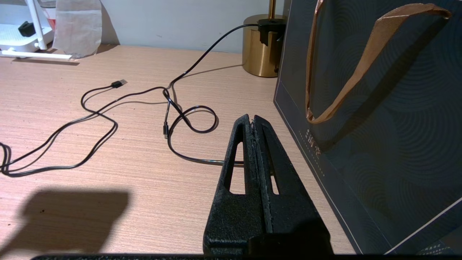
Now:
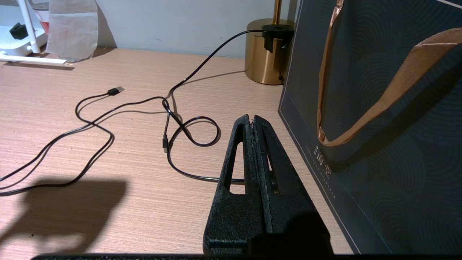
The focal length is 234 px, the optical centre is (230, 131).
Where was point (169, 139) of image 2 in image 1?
[169, 126]
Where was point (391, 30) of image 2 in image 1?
[366, 13]
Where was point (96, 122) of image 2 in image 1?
[100, 112]
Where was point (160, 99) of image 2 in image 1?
[161, 89]
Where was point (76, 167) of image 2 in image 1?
[82, 152]
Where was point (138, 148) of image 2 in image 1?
[140, 135]
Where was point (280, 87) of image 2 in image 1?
[276, 79]
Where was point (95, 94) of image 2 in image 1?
[100, 86]
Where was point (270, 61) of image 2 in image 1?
[266, 54]
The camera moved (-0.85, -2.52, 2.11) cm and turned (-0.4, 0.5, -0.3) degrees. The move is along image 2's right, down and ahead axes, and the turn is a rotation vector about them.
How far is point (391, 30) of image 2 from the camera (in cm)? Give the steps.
In image 1: (366, 13)
Lens distortion: small
With the camera's turn undone = (366, 13) rotated by (0.4, -0.5, 0.3) degrees = (364, 12)
Parallax in x = 364 - 391 = -27 px
Pixels from centre = 364 - 230 = 134 px
Depth = (focal length × move right - pixels from centre × move ahead) / parallax = (234 × (-0.85) - 134 × 2.11) / (-27) = (-198.9 - 282.74) / (-27) = -481.64 / (-27) = 17.8 cm
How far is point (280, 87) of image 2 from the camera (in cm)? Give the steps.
In image 1: (276, 79)
Lens distortion: small
With the camera's turn undone = (276, 79) rotated by (0.4, -0.5, 0.3) degrees = (274, 78)
Parallax in y = 78 - 87 = -9 px, too small to triangulate
Estimated depth ≈ 51.2 cm
